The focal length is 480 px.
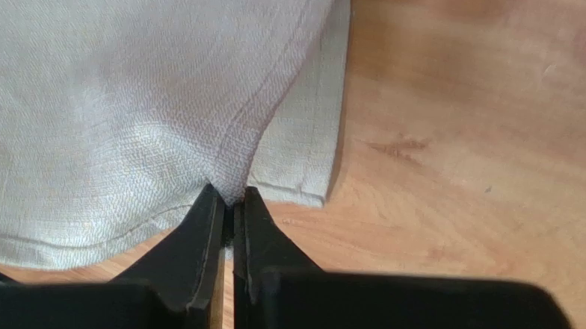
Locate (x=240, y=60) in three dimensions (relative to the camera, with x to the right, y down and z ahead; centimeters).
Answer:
(-2.0, -3.9, 17.7)

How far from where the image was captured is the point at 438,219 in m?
0.219

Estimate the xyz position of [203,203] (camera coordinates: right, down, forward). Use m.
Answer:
(-0.024, 0.010, 0.125)

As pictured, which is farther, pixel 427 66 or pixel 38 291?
pixel 427 66

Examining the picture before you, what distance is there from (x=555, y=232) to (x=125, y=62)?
7.45 inches

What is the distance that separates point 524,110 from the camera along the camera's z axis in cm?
19.0

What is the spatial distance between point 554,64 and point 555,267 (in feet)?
0.284

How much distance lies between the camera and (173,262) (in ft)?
0.283

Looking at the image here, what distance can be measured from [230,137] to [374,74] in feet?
0.259

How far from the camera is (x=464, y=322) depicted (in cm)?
3.4

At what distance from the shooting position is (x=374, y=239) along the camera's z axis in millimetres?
233

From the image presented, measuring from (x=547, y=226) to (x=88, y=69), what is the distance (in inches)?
8.09

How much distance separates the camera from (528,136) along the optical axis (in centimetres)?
19.4

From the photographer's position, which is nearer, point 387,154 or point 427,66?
point 427,66

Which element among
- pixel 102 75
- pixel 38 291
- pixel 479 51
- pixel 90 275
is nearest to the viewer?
pixel 38 291

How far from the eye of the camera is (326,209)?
233 millimetres

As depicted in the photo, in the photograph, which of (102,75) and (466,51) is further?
(102,75)

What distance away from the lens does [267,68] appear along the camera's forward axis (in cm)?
17.3

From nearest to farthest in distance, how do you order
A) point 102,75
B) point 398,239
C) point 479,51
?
1. point 479,51
2. point 102,75
3. point 398,239

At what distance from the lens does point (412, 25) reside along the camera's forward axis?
18.6cm

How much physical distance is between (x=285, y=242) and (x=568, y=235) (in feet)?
0.506

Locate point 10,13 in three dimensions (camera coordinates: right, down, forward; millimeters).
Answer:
(-137, -74, 215)

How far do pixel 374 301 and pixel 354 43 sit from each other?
0.171 m
